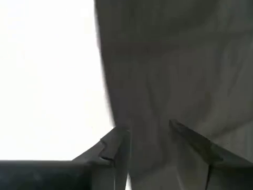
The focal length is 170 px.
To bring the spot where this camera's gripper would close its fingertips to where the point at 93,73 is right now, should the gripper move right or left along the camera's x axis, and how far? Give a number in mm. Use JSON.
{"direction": "left", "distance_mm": 43}

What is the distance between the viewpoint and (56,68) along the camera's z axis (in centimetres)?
12.6

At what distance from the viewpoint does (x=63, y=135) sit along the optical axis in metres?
0.14

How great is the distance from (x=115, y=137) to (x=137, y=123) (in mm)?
89

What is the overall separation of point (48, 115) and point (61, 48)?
0.05 meters

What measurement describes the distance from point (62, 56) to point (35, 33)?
2.2cm

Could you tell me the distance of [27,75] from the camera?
120 mm

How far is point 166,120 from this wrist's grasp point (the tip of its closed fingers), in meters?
0.07

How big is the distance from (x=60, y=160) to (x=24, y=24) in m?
0.10

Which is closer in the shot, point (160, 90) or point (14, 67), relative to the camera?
point (14, 67)

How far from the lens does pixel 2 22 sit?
109mm

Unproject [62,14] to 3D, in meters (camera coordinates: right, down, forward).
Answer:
(-0.045, -0.056, 0.121)

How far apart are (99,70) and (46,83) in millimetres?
40

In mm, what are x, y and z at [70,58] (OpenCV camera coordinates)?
(-41, -27, 128)

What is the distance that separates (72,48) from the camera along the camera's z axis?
0.419 ft

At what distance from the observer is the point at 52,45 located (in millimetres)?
122

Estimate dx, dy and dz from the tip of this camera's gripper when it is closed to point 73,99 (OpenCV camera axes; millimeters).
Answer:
(-57, -15, 27)

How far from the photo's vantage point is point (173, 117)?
0.591 feet

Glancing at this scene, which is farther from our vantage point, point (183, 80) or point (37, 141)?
point (183, 80)

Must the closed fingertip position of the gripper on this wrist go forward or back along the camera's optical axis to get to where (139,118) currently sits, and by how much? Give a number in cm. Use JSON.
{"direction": "forward", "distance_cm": 5.6}

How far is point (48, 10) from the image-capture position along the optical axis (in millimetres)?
118

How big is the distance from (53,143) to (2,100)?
0.153 ft

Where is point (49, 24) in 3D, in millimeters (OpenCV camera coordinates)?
(-53, -48, 119)

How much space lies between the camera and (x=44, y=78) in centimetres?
12.4
